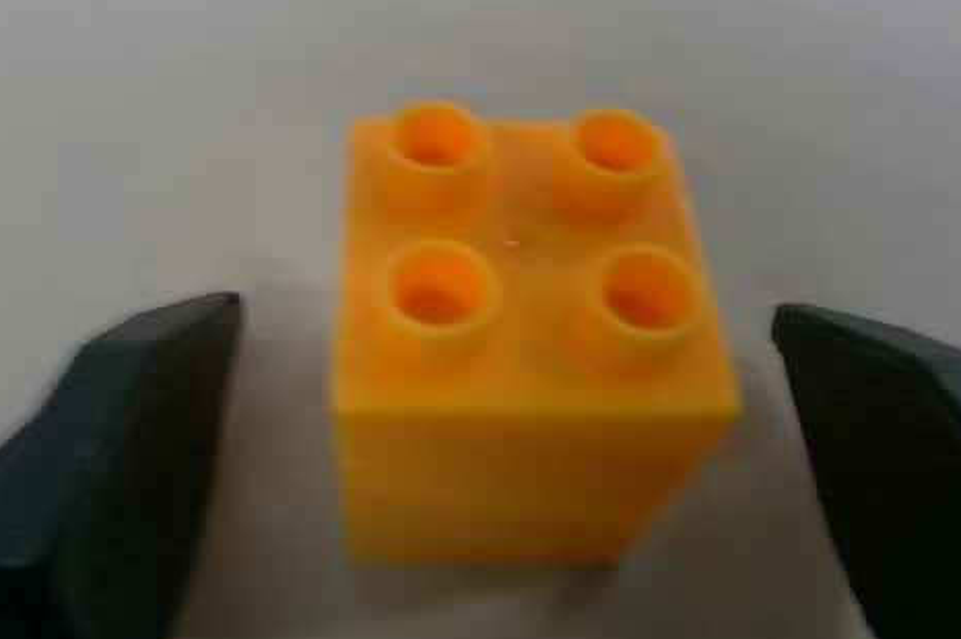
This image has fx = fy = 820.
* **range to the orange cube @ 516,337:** 2.9 inches
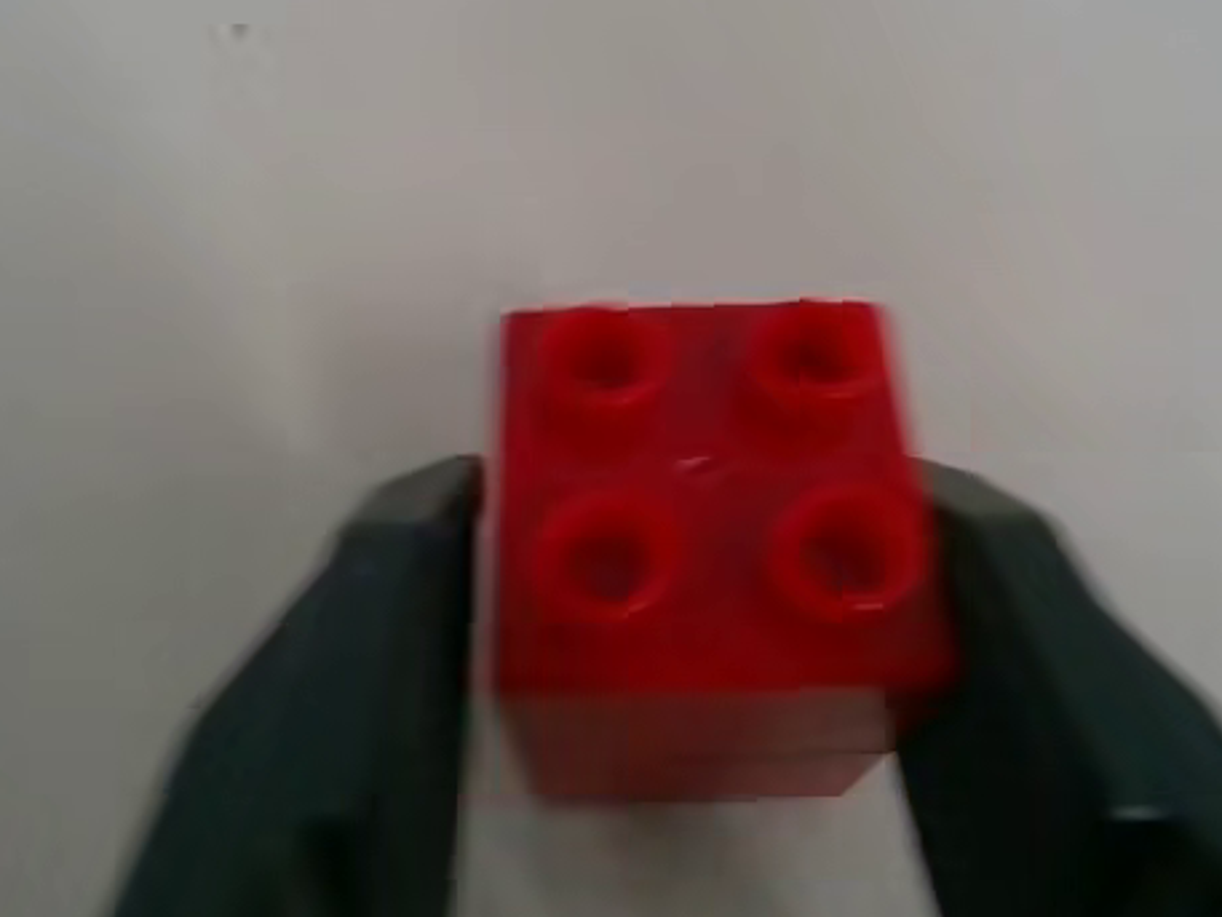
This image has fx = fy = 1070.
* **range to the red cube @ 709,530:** 3.1 inches
